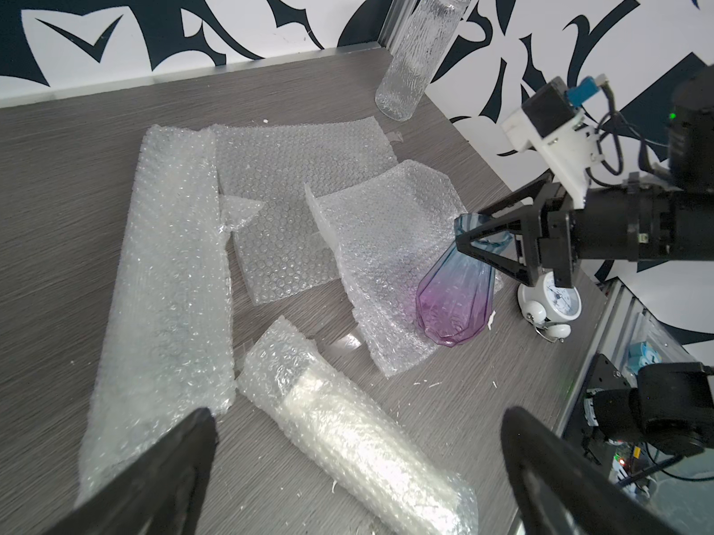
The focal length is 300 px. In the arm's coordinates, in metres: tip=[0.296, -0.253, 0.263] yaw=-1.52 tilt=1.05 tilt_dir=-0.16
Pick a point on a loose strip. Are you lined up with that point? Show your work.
Loose strip: at (167, 277)
Going straight down, the gripper lands at: (268, 443)
Gap right in the picture ~ -0.107 m
Gap up in the picture ~ 0.108 m
Picture right, in the arm's axes = (cos(yaw), sin(yaw)) = (cos(-1.52), sin(-1.52)) = (0.051, -0.999)
Picture up, in the arm's axes = (-sin(yaw), cos(yaw)) = (0.999, 0.051)
Move = gap right * picture right + gap up * picture up = -0.107 * (0.051, -0.999) + 0.108 * (0.999, 0.051) = (0.102, 0.112) m
Target = tip + move = (0.296, -0.253) + (0.102, 0.112) = (0.398, -0.141) m
Length of the move = sqrt(0.102**2 + 0.112**2) = 0.151 m
Lined up (within 0.02 m)? 0.151 >= 0.02, so no
